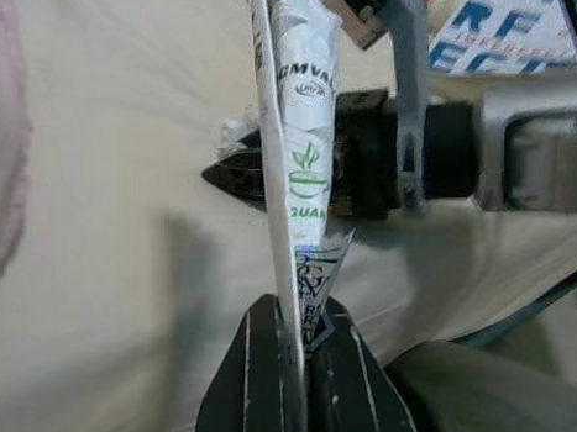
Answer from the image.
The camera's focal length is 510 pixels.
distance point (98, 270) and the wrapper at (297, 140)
~0.092 m.
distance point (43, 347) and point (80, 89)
~0.143 m.
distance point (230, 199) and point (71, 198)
~0.062 m.
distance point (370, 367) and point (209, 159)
~0.162 m.
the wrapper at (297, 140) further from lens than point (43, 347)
Nope.
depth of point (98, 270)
~0.162 m.
